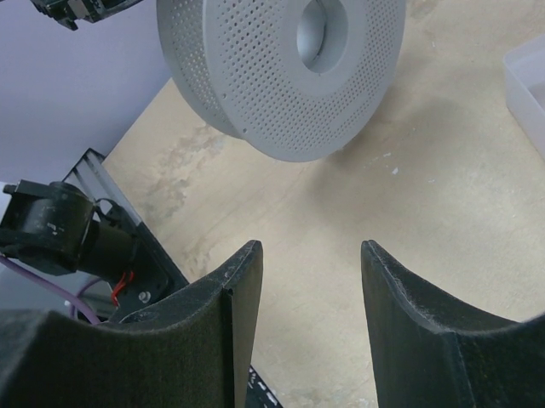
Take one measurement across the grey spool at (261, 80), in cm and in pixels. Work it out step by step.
Physical span: about 18.1 cm
Edges: (174, 80), (391, 80)
Span in pixels = 391 - 174 = 217 px
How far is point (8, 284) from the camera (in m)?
0.607
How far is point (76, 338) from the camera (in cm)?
3.9
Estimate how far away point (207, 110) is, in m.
0.259
